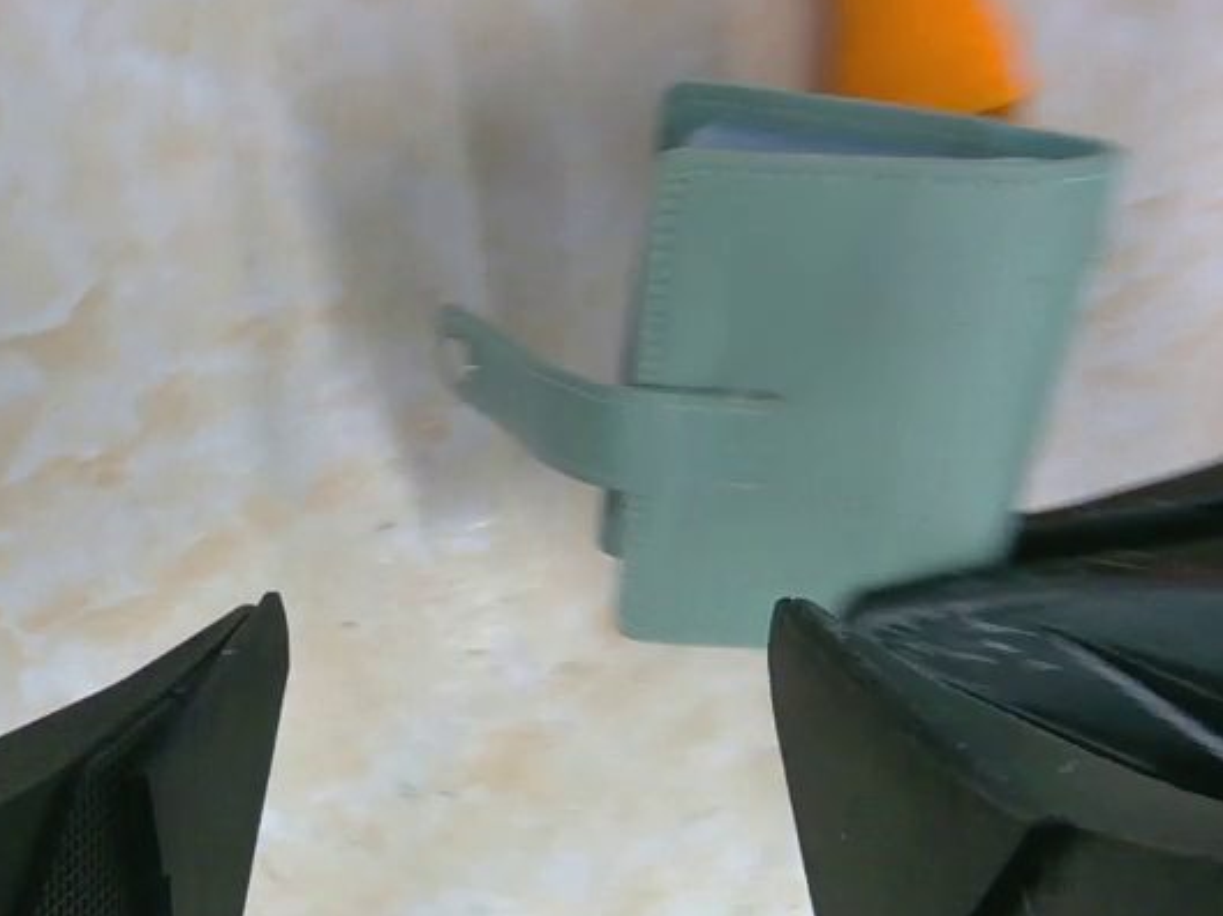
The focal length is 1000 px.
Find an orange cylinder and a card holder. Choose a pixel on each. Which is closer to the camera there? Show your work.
Orange cylinder: pixel (921, 54), depth ≈ 24.1 cm
Card holder: pixel (805, 438), depth ≈ 18.2 cm
Comparison: 18.2 < 24.1
Answer: card holder
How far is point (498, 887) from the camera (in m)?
0.282
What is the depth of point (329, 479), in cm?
23.8
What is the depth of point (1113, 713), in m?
0.191
